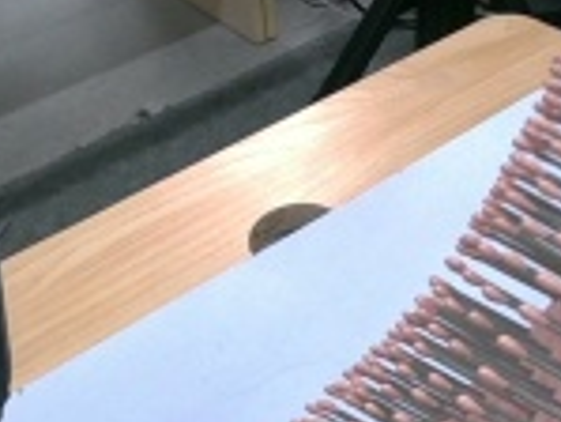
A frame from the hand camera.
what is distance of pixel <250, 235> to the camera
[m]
Depth: 0.408 m.
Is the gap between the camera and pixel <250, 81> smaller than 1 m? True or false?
False.
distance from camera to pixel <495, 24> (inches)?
Approximately 21.3 in.
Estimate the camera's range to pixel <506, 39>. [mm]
Pixel <506, 39> sits about 523 mm away.
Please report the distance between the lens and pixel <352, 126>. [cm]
Close to 46.7 cm.
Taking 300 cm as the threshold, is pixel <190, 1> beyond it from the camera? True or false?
False.
